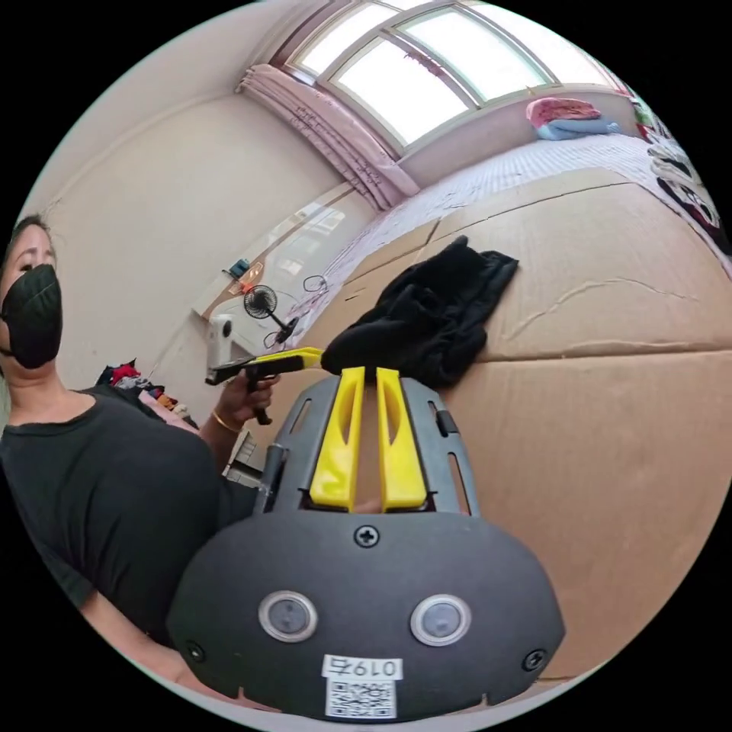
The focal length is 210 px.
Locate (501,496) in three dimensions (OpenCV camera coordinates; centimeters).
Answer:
(10.3, 9.7, 13.1)

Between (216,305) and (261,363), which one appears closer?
(261,363)

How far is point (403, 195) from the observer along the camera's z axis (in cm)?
166.6

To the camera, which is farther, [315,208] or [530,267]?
[315,208]

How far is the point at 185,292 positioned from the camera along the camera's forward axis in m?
1.04

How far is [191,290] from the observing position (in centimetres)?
105.8

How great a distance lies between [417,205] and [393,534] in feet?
5.54

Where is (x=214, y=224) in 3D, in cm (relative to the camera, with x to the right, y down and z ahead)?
(-113.2, -107.4, 110.8)

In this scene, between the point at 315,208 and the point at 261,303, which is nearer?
the point at 261,303

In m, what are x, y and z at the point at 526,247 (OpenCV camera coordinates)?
(0.270, -0.210, 0.270)

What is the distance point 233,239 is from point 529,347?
178.0 centimetres

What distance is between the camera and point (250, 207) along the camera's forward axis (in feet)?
4.05

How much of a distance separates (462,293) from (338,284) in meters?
0.87

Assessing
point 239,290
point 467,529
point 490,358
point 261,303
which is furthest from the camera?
point 239,290

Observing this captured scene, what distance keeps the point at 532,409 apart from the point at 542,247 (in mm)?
286

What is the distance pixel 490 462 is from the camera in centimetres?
15.3

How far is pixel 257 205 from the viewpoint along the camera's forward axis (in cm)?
126.2

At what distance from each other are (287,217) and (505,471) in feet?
6.44

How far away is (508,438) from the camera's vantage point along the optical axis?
15.4 cm

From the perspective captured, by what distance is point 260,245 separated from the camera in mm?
1257

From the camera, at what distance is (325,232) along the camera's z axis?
1535 millimetres

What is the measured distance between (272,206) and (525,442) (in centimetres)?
203.6

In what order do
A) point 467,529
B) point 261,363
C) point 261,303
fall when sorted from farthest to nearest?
point 261,303, point 261,363, point 467,529
